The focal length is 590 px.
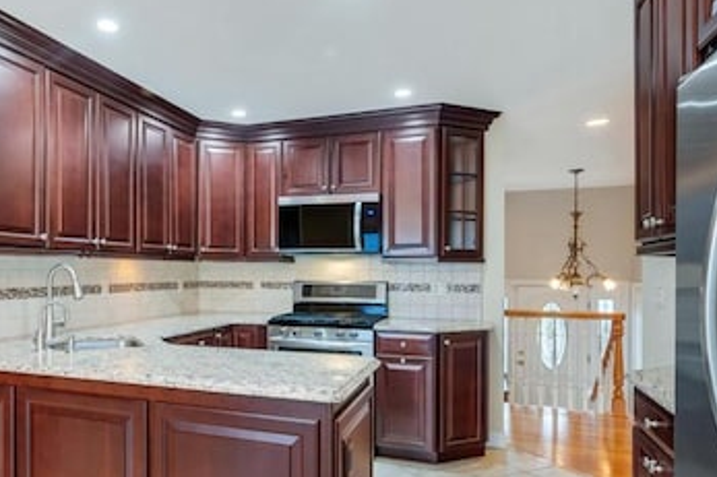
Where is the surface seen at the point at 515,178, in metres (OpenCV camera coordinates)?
(1.70, -0.65, 7.08)

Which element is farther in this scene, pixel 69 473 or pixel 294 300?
pixel 294 300

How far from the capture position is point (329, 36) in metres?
2.99

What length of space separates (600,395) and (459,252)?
7.67ft

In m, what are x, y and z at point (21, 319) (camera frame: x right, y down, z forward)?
(-1.85, 0.44, 2.96)

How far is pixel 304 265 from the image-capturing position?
488cm

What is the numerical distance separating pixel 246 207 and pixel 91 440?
2.86 m

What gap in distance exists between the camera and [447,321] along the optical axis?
4517 mm

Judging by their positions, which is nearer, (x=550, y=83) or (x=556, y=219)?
(x=550, y=83)

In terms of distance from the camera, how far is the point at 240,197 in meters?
4.67

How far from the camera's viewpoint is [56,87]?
114 inches

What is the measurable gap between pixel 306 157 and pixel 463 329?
174cm

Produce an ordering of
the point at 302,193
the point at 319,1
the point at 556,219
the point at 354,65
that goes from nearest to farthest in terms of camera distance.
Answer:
the point at 319,1
the point at 354,65
the point at 302,193
the point at 556,219

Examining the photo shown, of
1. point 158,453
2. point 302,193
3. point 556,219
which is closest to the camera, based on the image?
point 158,453

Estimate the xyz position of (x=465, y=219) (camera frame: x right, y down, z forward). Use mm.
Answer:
(742, -120, 4492)

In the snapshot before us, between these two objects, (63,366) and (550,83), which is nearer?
(63,366)

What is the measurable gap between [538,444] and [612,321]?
6.19 feet

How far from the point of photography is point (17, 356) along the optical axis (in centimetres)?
226

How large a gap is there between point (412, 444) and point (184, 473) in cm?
241

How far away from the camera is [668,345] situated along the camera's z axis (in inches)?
192

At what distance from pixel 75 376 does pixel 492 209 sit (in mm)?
3376

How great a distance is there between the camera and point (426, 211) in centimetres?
436

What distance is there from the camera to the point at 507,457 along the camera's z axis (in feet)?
13.9
